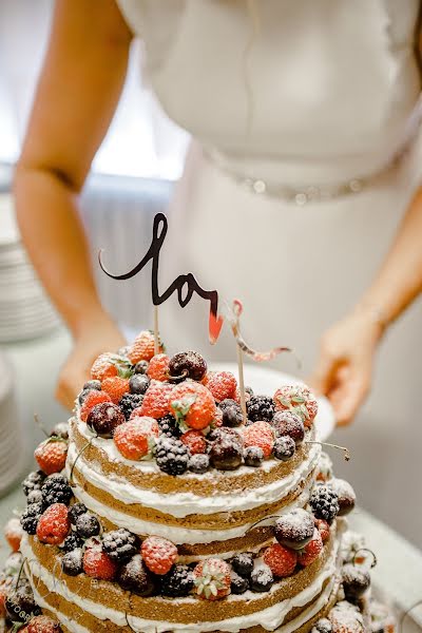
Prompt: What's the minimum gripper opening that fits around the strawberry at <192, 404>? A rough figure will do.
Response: 3 cm

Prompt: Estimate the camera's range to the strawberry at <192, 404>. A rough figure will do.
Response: 81 cm

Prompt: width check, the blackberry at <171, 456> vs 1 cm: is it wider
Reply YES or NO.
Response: YES

